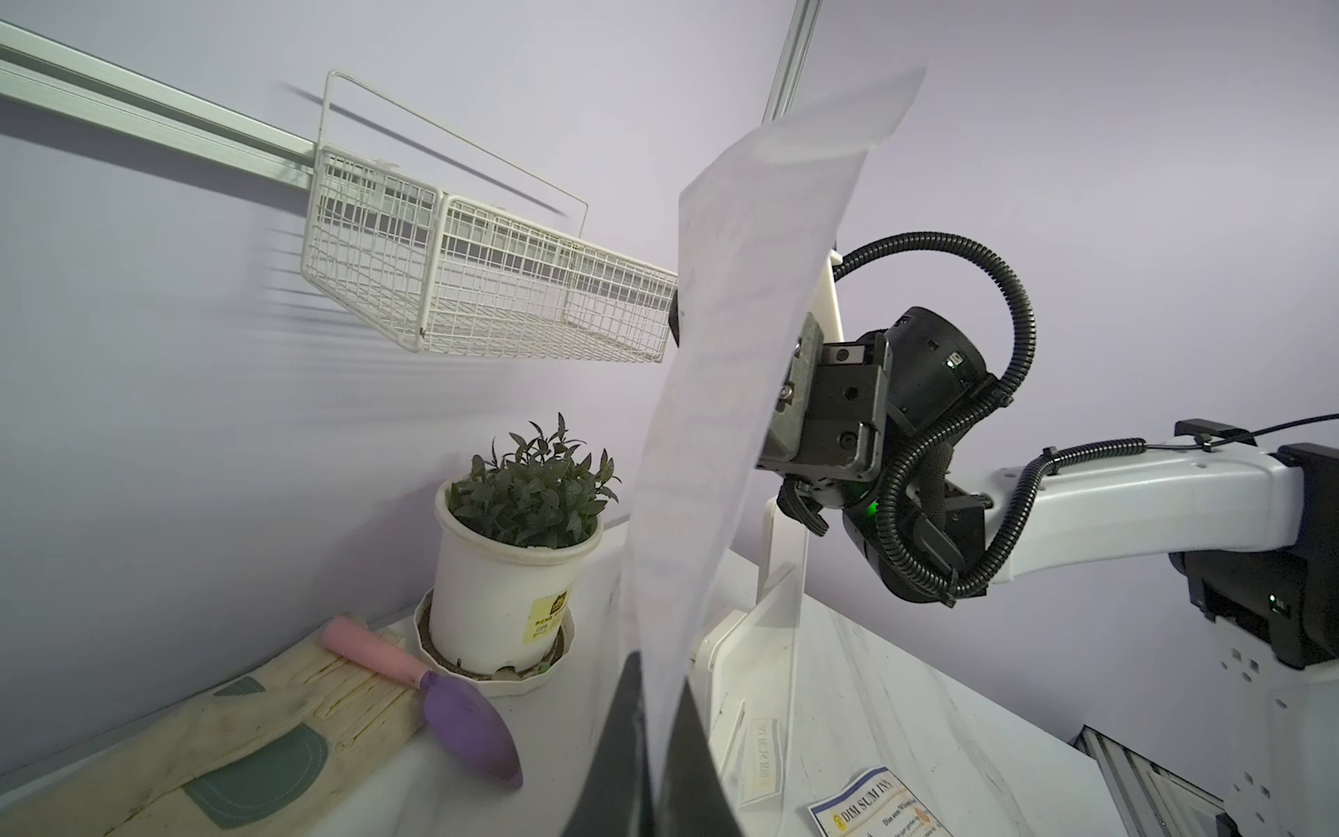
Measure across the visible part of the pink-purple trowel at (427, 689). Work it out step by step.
Physical size: about 20.3 cm
Edges: (339, 615), (520, 768)
Apparent size = sqrt((520 - 339)^2 + (768 - 615)^2) = 237 px
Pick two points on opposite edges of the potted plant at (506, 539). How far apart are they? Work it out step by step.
Physical size: about 14.1 cm
Edges: (436, 507), (577, 571)
Apparent size = sqrt((577 - 436)^2 + (571 - 507)^2) = 155 px
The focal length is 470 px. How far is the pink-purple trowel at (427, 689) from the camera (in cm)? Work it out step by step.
Depth = focal length * physical size / apparent size = 470 * 20.3 / 237 = 40.3 cm
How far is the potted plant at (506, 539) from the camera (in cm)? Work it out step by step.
Depth = focal length * physical size / apparent size = 470 * 14.1 / 155 = 42.8 cm
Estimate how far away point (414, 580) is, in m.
0.526
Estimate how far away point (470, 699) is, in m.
0.397
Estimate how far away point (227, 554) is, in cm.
36.6
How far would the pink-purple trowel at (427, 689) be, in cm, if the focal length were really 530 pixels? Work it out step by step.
Depth = focal length * physical size / apparent size = 530 * 20.3 / 237 = 45.4 cm
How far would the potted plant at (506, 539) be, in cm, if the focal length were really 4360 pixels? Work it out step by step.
Depth = focal length * physical size / apparent size = 4360 * 14.1 / 155 = 396.6 cm
